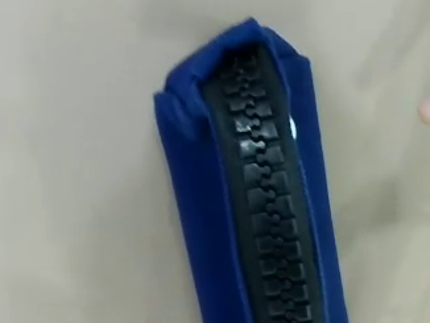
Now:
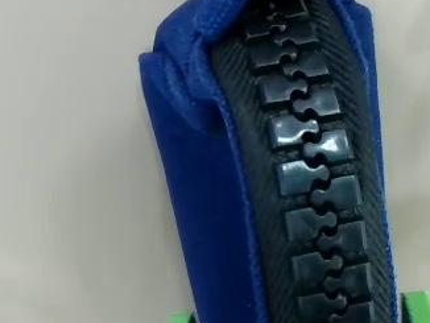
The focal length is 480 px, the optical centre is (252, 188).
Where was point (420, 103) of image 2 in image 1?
[351, 121]
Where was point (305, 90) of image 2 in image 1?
[252, 102]
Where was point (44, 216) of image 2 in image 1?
[79, 213]
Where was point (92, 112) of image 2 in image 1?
[118, 134]
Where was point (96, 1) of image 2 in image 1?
[121, 56]
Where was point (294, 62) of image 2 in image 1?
[247, 90]
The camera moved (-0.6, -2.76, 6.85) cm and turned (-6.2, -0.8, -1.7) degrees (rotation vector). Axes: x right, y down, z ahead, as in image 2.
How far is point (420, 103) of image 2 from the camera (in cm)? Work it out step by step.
In image 1: (351, 121)
Lens distortion: too large to triangulate
Depth ≈ 17.0 cm
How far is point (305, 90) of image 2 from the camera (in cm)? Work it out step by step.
In image 1: (252, 102)
Lens distortion: small
Without the rotation = (252, 102) rotated by (6.2, 0.8, 1.7) degrees = (262, 47)
Disparity in x = 262 − 305 = -43 px
Pixels from centre = 262 − 252 = 10 px
Depth = (focal length × move right − pixels from centre × move ahead) / disparity = (480 × (-0.6) − 10 × 6.85) / (-43) = (-288 − 68.5) / (-43) = -356.5 / (-43) = 8.3 cm
